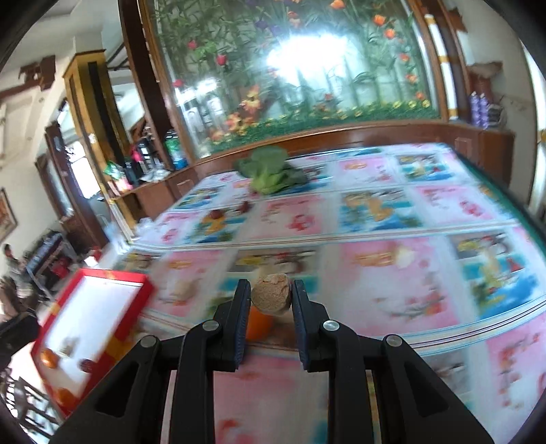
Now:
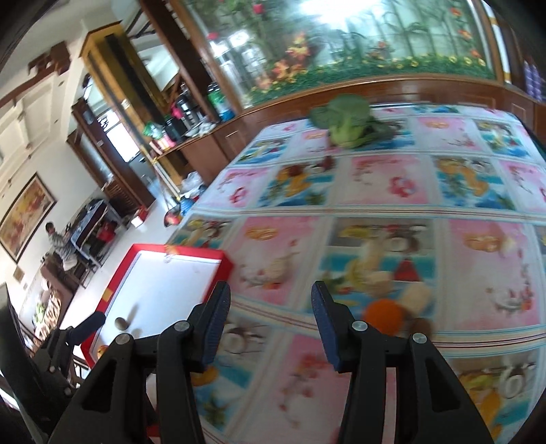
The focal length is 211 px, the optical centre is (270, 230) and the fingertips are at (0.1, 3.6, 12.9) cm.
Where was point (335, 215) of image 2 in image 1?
[238, 248]
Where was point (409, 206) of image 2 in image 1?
[303, 236]
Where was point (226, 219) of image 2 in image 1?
[157, 253]
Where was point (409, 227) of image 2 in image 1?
[298, 254]
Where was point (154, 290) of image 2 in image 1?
[92, 308]
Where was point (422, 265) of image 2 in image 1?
[304, 283]
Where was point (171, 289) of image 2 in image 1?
[105, 307]
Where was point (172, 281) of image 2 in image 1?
[106, 300]
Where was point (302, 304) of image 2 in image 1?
[197, 316]
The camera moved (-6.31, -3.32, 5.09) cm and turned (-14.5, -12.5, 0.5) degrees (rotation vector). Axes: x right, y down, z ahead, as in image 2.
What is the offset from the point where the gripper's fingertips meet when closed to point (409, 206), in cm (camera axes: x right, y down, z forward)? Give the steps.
Same point in image 1: (303, 236)
Lens distortion: too large to triangulate
Depth by eye ~ 21.6 cm
Right of the camera ~ 17.0 cm
Down from the camera ~ -3.0 cm
Offset = (right, down, depth) - fingertips = (17.0, -3.0, 21.6) - (0.1, 3.6, 12.9) = (16.9, -6.6, 8.7) cm
Between the fingers? no
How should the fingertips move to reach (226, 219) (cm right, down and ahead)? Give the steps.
Same point in image 1: (157, 253)
Lens distortion: too large to triangulate
Depth by eye ~ 36.5 cm
Right of the camera = (x - centre x) * depth / focal length = (226 - 270) * 36.5 / 211 = -7.6 cm
Down from the camera = (y - centre y) * depth / focal length = (219 - 230) * 36.5 / 211 = -1.9 cm
Offset = (right, down, depth) - fingertips = (-7.6, -1.9, 36.5) - (0.1, 3.6, 12.9) = (-7.7, -5.5, 23.6) cm
Between the fingers? no
